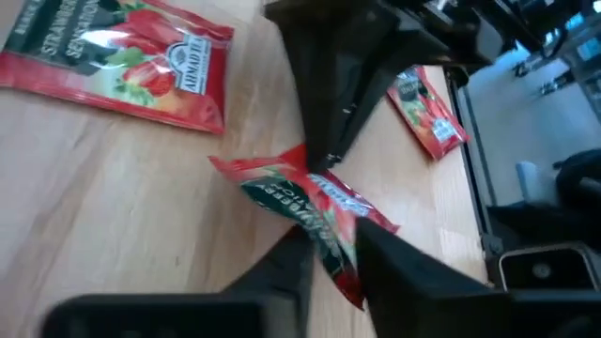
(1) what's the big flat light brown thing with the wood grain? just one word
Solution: table
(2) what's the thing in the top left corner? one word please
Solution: sachet
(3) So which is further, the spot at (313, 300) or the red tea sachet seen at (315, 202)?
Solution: the spot at (313, 300)
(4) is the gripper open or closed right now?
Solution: it's closed on something it's holding.
